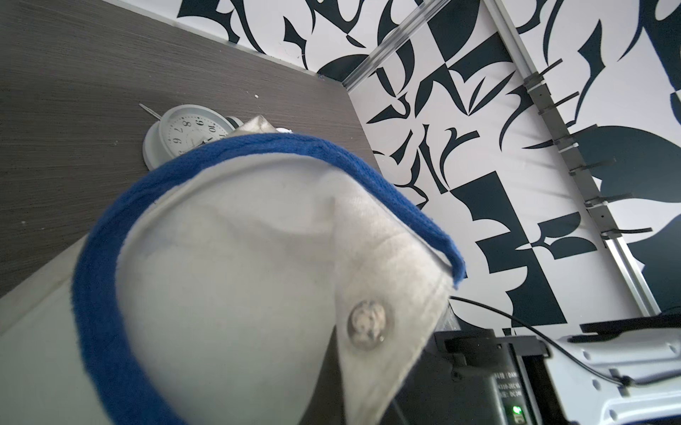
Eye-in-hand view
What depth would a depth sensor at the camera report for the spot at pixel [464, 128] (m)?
Approximately 0.689 metres
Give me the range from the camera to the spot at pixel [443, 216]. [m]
Approximately 0.770 metres
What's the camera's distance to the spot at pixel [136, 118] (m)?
Approximately 0.319 metres
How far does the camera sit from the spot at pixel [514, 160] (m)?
Approximately 0.635 metres
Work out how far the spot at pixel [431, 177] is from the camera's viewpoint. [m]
Approximately 0.771 metres
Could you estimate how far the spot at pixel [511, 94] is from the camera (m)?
Approximately 0.614 metres
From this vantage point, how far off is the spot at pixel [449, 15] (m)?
Approximately 0.663 metres
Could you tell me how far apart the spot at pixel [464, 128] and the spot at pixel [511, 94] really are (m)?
Approximately 0.128 metres
